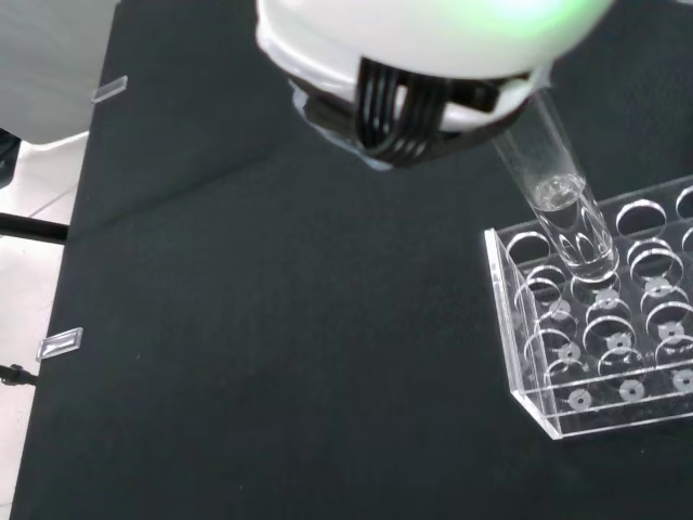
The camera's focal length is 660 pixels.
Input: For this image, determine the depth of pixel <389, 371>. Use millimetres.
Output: 378 millimetres.
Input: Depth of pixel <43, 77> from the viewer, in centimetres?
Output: 165.6 centimetres.
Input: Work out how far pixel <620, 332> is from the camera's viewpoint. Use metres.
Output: 0.323 metres.
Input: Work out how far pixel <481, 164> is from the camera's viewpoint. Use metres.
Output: 0.414 metres.
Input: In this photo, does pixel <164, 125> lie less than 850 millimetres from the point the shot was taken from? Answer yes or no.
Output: Yes.
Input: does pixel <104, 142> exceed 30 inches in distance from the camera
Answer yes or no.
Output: No.
